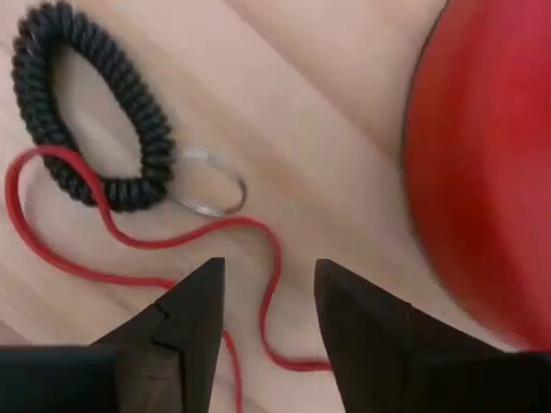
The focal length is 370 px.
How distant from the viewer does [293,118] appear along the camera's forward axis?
10.9 cm

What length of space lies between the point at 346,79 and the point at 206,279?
0.229ft

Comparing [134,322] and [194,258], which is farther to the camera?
[194,258]

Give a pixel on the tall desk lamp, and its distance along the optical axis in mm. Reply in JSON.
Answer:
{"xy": [520, 161], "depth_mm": 95}

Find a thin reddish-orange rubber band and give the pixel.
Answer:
(145, 244)

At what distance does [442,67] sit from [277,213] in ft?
0.196

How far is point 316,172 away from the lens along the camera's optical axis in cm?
11.1

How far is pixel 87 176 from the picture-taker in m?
0.096

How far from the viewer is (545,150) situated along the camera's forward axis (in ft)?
0.310

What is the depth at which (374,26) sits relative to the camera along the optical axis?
111mm

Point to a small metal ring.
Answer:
(243,193)

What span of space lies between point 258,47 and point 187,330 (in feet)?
0.262

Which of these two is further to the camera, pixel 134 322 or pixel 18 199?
pixel 18 199

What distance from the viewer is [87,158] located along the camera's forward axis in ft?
0.330

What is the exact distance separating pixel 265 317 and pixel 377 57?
0.084 meters

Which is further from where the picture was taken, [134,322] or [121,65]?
[121,65]

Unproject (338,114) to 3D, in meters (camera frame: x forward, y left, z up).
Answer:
(0.111, -0.018, 0.027)

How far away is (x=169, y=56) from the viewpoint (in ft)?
0.334

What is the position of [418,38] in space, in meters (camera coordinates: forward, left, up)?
(0.113, -0.042, 0.049)

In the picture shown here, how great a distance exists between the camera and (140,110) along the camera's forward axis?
0.096m
